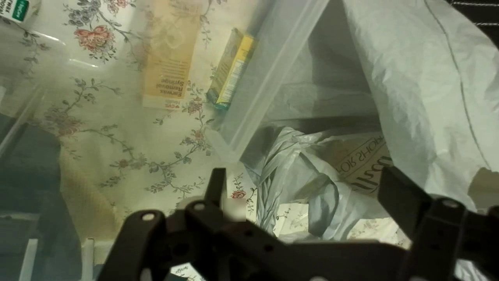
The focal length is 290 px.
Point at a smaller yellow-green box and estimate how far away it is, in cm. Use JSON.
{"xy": [239, 47], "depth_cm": 36.4}
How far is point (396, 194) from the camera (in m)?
0.141
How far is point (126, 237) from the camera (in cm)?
9.7
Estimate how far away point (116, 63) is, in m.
0.350
